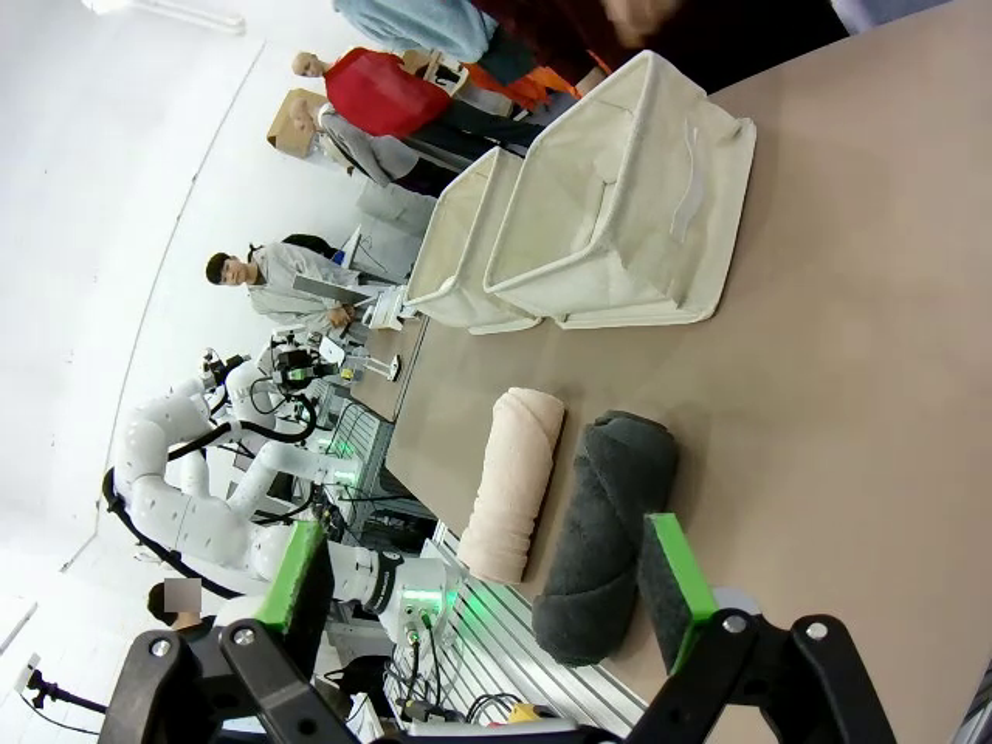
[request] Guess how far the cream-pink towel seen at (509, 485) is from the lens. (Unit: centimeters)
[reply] 59.3 centimeters
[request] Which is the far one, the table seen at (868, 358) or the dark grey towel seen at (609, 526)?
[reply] the dark grey towel
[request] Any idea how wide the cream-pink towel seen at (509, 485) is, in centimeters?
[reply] 7.5 centimeters
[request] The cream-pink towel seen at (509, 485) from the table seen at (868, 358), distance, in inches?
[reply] 15.1 inches
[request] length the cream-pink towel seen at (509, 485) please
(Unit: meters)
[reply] 0.213 meters
